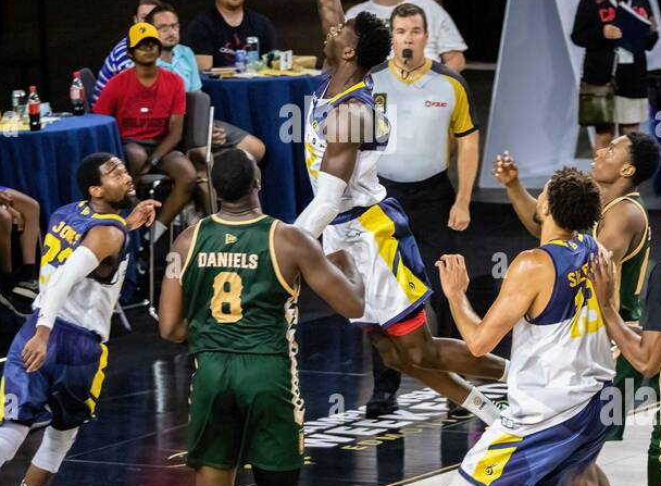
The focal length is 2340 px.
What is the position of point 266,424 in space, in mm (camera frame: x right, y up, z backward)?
(-206, -589, -7607)

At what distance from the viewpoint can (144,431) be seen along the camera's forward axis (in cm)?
1113

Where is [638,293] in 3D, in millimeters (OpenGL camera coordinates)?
(1140, -185, -8646)

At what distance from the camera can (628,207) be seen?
8.39m

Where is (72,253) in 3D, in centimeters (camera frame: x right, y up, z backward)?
(-101, -4, -911)

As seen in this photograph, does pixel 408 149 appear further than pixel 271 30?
No

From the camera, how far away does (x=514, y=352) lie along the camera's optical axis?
7.58 meters

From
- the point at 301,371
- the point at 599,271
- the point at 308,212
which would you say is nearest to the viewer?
the point at 599,271

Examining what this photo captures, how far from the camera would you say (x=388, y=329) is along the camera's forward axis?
976 cm

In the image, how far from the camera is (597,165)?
833 centimetres

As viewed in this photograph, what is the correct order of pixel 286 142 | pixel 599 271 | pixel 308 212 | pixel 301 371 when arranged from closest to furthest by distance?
pixel 599 271 → pixel 308 212 → pixel 301 371 → pixel 286 142

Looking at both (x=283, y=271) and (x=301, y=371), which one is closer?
(x=283, y=271)

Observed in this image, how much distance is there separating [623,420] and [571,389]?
1251mm

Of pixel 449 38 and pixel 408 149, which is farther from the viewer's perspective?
pixel 449 38

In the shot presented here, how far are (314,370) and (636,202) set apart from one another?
4.12 m

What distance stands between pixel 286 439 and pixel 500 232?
8089 millimetres

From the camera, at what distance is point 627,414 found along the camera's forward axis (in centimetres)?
1084

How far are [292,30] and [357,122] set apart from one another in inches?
641

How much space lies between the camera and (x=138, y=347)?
514 inches

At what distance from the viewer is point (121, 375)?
12.3 m

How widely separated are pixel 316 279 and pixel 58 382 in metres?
1.89

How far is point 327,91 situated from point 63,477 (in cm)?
212

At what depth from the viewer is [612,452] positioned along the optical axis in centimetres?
1026
